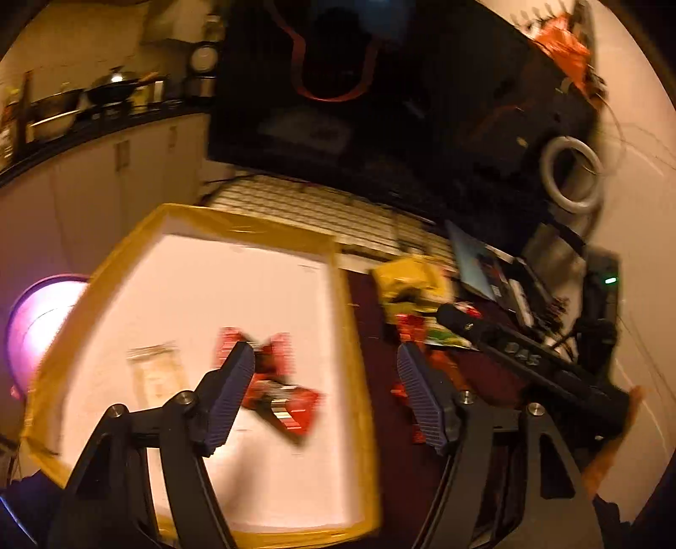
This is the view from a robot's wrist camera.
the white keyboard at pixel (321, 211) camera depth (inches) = 15
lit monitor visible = No
